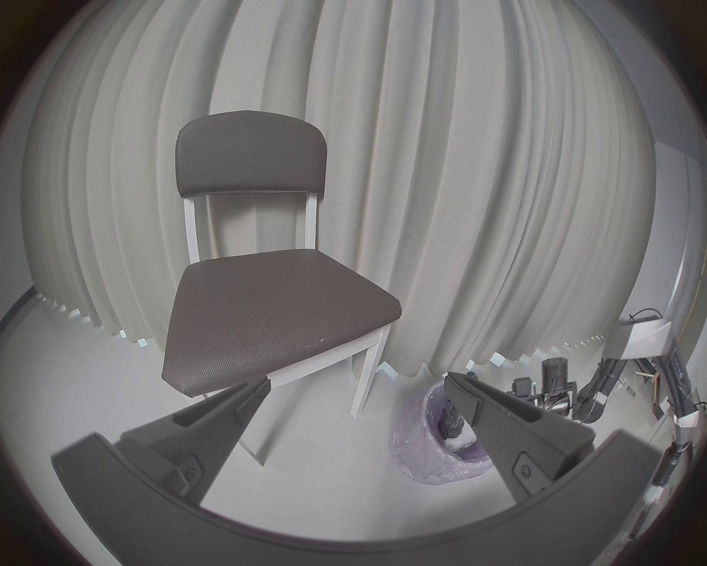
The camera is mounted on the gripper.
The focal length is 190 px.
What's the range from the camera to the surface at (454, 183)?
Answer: 43.0 cm
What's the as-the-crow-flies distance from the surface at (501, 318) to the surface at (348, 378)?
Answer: 67.5 cm
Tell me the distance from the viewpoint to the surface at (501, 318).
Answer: 66.9 cm
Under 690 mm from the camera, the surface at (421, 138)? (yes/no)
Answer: yes
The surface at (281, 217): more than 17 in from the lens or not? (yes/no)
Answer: yes
